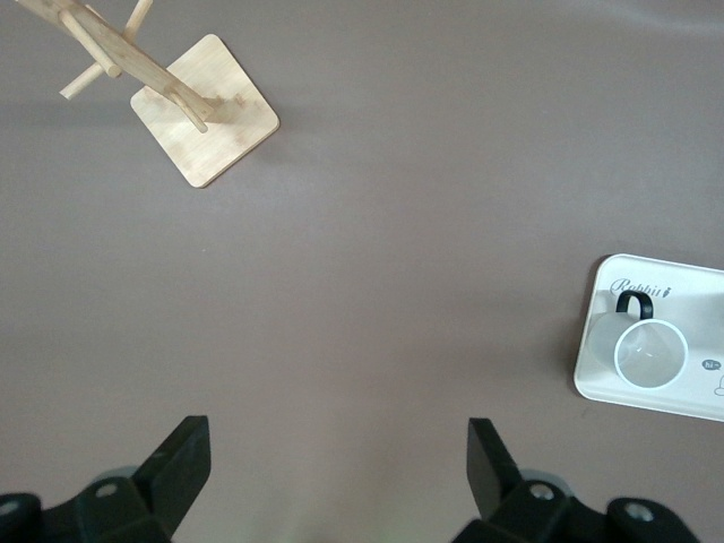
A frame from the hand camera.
the tray located at (668, 277) z-depth: 0.638 m
the cup located at (647, 352) depth value: 0.636 m
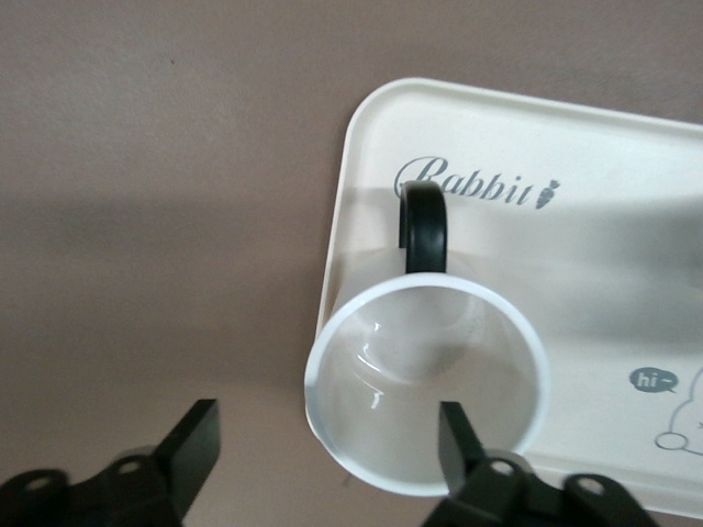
the white cup located at (423, 363) z-depth: 0.247 m
the point at (402, 311) depth value: 0.242 m
